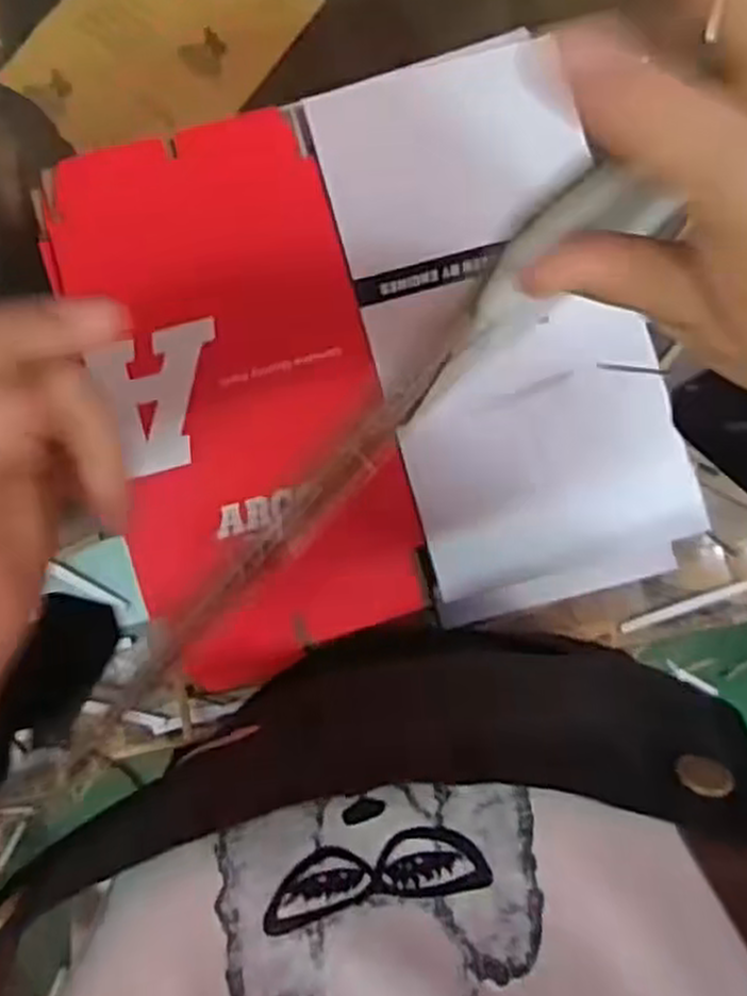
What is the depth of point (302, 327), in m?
0.52
